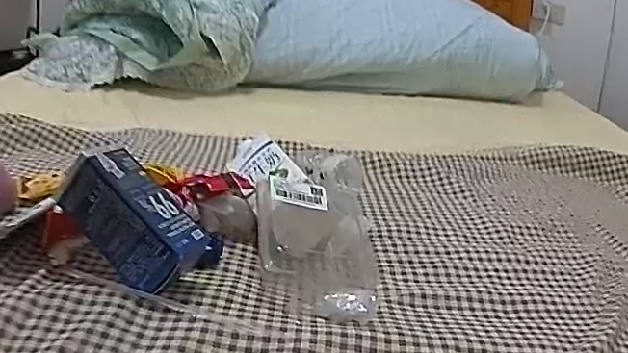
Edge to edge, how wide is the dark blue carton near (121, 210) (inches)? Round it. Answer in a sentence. The span of the dark blue carton near (121, 210) from edge to edge is 3 inches.
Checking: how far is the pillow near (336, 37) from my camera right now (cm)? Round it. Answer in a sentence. Measured from the camera, the pillow near (336, 37) is 150 centimetres away.
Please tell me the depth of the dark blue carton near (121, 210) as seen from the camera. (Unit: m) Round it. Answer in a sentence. The dark blue carton near (121, 210) lies at roughly 0.49 metres from the camera.
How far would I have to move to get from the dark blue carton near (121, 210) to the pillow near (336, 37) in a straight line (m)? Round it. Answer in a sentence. A straight line from the dark blue carton near (121, 210) to the pillow near (336, 37) would be 1.15 metres long.
